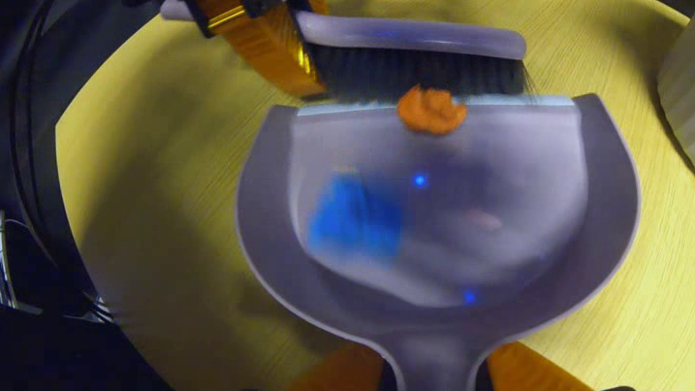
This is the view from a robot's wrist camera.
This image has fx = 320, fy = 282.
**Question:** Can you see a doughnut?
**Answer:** no

